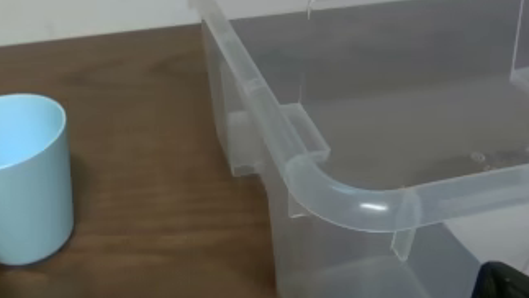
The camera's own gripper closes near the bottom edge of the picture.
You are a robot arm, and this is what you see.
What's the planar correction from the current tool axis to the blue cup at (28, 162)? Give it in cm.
Left 9.3 centimeters, down 7.8 centimeters.

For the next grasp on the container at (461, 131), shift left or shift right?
Right.

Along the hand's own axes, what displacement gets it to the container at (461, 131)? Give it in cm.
Right 19.9 centimeters, down 12.7 centimeters, forward 29.1 centimeters.

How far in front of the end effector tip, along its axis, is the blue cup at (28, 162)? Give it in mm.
167 millimeters.

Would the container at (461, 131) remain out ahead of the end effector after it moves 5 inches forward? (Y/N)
Y.

